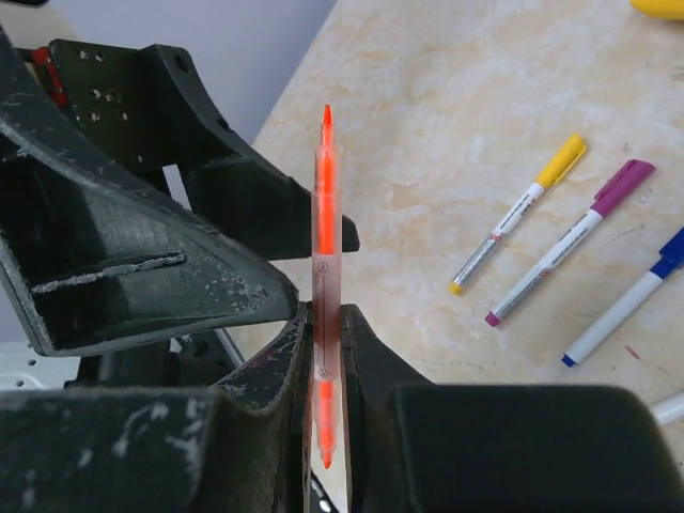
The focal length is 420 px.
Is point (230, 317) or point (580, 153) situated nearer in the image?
point (230, 317)

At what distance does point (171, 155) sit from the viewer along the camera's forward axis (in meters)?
0.18

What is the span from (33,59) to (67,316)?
89mm

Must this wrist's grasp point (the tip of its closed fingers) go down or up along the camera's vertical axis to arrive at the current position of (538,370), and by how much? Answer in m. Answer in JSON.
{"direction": "down", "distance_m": 0.050}

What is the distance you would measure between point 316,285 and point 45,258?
0.279 feet

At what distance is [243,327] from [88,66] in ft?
1.22

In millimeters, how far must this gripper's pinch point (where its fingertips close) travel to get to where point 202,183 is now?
87

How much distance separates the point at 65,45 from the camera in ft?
0.48

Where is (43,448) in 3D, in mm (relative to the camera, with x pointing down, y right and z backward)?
(14, -22, -31)

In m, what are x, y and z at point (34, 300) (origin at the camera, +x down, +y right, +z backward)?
(0.012, -0.093, -0.125)

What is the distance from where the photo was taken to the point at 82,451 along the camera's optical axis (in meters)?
0.03

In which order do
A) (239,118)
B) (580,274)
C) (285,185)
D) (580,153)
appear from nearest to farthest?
(285,185)
(580,274)
(580,153)
(239,118)

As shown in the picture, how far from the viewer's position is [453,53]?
409mm

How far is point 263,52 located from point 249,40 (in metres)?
0.03

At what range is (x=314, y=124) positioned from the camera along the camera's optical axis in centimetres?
53.2

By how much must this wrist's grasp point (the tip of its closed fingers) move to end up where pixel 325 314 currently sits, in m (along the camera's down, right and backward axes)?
(-0.002, -0.002, 0.009)

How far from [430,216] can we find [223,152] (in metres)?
0.23

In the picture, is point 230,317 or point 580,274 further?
point 580,274

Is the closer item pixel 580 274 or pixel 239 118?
pixel 580 274

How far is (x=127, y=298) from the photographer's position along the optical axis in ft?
0.44

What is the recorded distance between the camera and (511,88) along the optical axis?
35.1cm

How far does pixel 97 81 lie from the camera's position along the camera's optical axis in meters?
0.16

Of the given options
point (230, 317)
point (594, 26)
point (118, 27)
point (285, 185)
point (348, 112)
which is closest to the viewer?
point (230, 317)

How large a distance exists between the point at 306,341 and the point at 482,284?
226mm

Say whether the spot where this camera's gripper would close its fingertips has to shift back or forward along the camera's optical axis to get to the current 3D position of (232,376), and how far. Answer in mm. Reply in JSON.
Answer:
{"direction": "back", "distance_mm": 61}

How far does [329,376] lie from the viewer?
0.15 metres

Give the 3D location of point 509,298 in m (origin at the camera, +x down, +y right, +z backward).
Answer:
(0.026, 0.114, -0.284)
